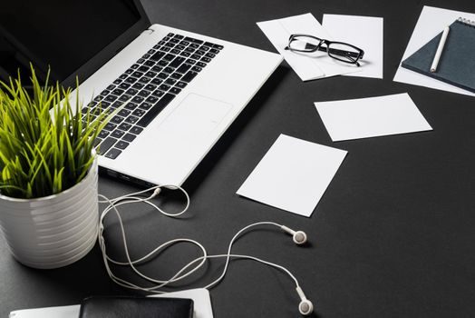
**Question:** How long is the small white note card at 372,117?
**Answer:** approx. 0.16 metres

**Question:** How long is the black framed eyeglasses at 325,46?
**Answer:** approx. 0.14 metres

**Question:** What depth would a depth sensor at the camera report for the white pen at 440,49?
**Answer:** approx. 1.44 metres

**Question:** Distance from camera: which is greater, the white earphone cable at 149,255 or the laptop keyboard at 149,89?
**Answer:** the laptop keyboard

